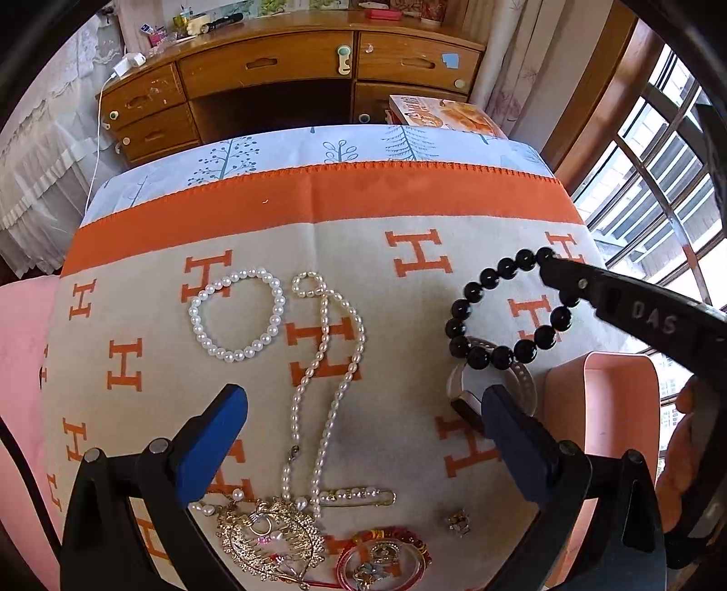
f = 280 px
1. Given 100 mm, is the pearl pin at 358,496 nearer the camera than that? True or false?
false
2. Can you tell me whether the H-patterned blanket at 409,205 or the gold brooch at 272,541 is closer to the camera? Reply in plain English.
Comparing how far the H-patterned blanket at 409,205 and the gold brooch at 272,541 are from the camera, the nearer is the gold brooch.
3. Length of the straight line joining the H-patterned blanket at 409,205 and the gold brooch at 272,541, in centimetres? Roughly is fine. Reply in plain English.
Measured point to point, the H-patterned blanket at 409,205 and the gold brooch at 272,541 are 29 cm apart.
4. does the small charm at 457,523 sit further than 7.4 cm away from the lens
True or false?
true
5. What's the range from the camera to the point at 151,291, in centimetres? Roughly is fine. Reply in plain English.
The distance between the lens and the point at 151,291 is 19 cm.
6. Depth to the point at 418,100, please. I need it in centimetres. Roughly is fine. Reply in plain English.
The point at 418,100 has a depth from the camera of 51 cm.
